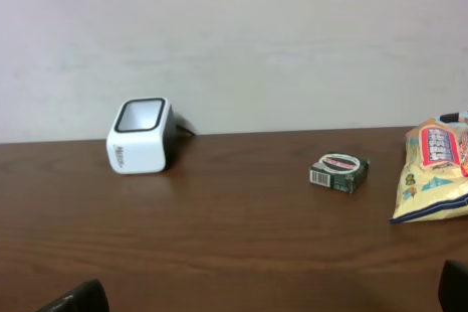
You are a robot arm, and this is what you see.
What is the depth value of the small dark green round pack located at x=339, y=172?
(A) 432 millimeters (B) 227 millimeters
(A) 432 millimeters
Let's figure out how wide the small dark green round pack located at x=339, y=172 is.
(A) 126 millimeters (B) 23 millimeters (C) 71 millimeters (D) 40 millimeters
(C) 71 millimeters
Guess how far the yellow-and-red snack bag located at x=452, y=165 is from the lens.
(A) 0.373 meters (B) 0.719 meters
(A) 0.373 meters
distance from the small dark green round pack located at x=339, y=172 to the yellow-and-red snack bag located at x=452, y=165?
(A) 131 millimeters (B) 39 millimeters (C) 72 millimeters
(A) 131 millimeters
